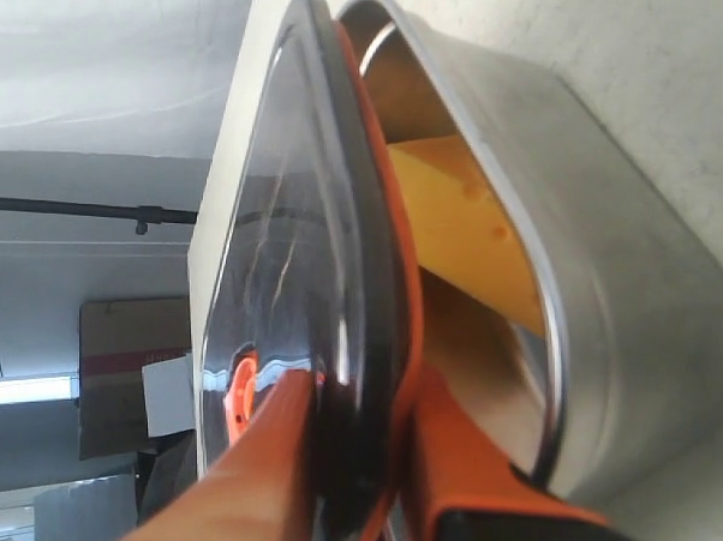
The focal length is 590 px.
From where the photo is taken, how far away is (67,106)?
2.369 feet

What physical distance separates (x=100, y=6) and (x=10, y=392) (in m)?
1.780

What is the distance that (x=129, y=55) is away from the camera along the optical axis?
2.215ft

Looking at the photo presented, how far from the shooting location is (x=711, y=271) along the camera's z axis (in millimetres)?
127

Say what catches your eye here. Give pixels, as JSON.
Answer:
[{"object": "yellow cheese", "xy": [453, 218]}, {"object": "lid", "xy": [298, 229]}]

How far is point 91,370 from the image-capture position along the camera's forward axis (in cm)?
166.2

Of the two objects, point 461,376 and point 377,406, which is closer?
point 377,406

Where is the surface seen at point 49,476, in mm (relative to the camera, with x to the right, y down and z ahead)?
(-1132, 749, 2183)

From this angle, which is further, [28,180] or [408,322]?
[28,180]

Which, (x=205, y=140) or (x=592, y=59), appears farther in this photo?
(x=205, y=140)

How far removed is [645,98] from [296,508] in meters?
0.126

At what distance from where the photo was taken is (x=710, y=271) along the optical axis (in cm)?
12.7

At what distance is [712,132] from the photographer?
12.9 centimetres

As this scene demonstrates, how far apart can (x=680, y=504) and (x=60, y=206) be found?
2.900ft

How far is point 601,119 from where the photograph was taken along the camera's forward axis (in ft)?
0.512

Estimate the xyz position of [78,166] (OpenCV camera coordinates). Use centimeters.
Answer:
(-39.7, -14.7, 82.9)

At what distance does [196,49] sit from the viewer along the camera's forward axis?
0.687 metres

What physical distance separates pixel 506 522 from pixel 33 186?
0.932m
